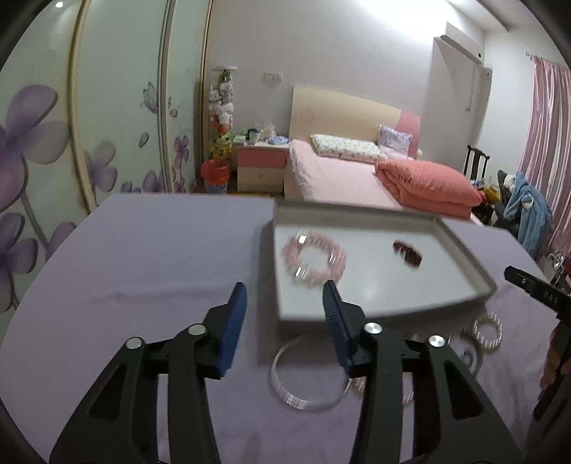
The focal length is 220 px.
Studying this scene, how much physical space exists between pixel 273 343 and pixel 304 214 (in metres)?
0.207

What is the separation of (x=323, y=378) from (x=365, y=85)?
2.421m

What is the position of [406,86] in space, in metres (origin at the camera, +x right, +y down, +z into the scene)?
(1.335, -1.604, 1.746)

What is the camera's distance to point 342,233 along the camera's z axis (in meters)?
0.333

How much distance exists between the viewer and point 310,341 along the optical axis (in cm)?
18.6

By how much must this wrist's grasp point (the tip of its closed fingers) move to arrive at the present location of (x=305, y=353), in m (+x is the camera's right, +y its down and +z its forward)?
(0.019, 0.073, 0.045)

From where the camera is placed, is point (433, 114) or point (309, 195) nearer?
point (309, 195)

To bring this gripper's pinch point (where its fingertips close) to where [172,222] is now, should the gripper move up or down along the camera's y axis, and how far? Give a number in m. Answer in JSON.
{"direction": "up", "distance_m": 0.050}

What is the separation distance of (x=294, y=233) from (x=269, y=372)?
0.202 meters

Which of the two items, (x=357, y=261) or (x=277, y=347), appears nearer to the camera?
(x=277, y=347)

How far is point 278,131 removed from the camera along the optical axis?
202.7cm

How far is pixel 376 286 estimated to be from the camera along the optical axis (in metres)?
0.249

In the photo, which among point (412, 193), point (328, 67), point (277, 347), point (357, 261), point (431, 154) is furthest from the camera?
point (431, 154)

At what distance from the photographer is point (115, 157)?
29.53 inches

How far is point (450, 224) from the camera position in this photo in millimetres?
421

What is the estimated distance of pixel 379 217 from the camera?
1.163ft

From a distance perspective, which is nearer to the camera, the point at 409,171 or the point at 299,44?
the point at 409,171

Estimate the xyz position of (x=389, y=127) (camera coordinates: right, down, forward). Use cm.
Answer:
(110.4, -110.7, 195.2)

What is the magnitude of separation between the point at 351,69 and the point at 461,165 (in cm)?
204.5

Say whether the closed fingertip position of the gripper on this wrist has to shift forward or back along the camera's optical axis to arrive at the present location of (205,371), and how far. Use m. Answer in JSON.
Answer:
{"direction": "back", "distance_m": 0.069}

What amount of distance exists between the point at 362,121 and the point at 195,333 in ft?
7.662

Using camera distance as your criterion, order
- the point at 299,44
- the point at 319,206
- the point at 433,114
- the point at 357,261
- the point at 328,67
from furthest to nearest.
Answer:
the point at 433,114 > the point at 328,67 > the point at 299,44 > the point at 319,206 > the point at 357,261

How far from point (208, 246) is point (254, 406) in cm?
20.3

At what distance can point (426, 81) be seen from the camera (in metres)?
1.686

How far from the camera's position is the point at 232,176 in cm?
204.2

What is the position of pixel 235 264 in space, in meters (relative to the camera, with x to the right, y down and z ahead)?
(-0.059, 0.038, 0.259)

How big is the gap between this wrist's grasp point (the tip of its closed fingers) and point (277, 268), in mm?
104
